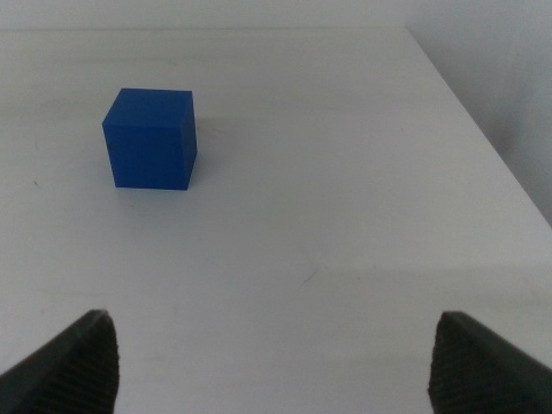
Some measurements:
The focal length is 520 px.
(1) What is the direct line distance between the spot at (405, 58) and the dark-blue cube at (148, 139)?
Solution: 326 mm
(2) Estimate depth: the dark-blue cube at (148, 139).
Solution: 336 mm
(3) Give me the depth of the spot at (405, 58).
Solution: 553 mm
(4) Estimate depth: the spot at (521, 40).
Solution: 632 mm
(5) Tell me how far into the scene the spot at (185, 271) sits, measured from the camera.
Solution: 305 mm
